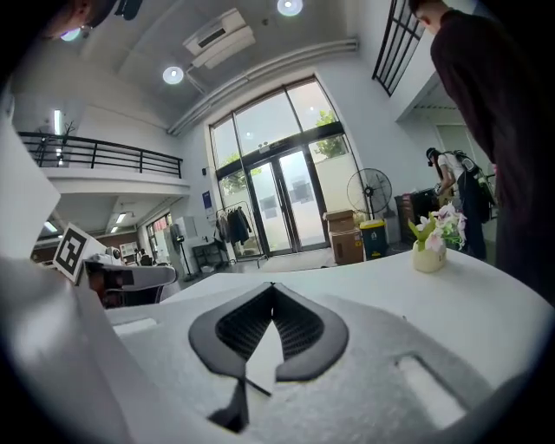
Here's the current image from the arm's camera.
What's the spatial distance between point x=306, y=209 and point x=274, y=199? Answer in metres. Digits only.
0.78
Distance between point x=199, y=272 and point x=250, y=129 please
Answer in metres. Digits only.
4.09
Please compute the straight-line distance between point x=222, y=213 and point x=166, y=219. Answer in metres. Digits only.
3.47
